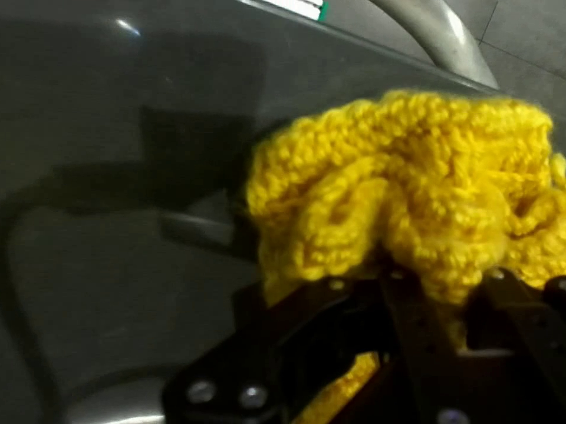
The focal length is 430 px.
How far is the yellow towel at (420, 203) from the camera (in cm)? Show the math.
True span ≈ 5.6 cm
Endpoints: (419, 275), (423, 92)
Span in pixels = √((423 − 419)² + (275 − 92)²) = 183 px
Depth = focal length × true span ÷ span in pixels = 430 × 5.6 ÷ 183 = 13.2 cm
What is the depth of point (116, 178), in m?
0.126
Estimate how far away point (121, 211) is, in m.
0.131
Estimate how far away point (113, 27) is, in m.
0.110
